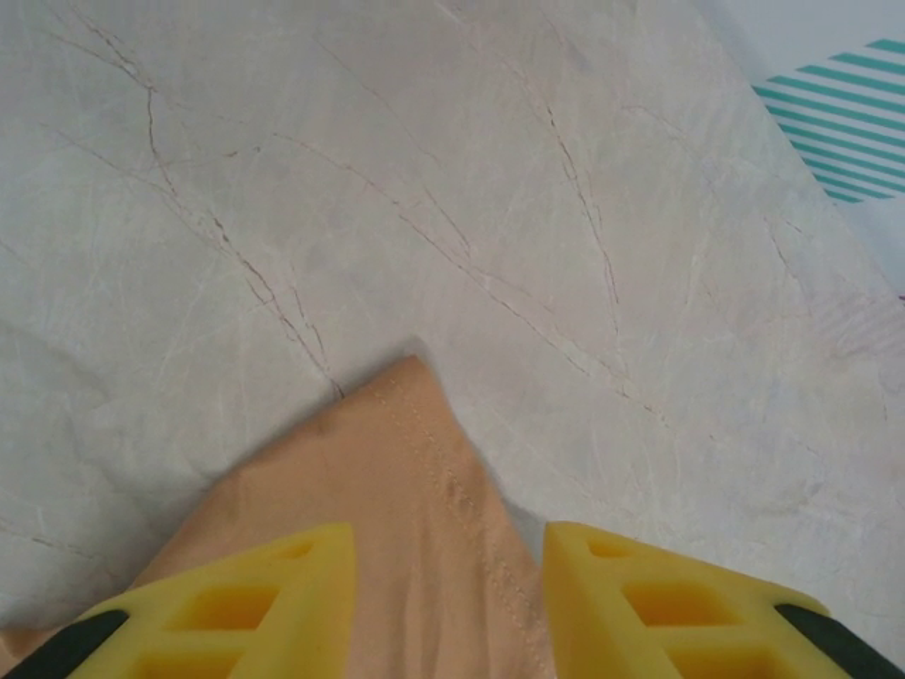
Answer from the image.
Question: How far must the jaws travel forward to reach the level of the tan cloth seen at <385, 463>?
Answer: 2.9 inches

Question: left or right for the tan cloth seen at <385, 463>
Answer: left

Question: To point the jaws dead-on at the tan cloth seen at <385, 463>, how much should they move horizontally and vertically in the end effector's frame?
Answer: 0.8 inches to the left, then 1.5 inches down

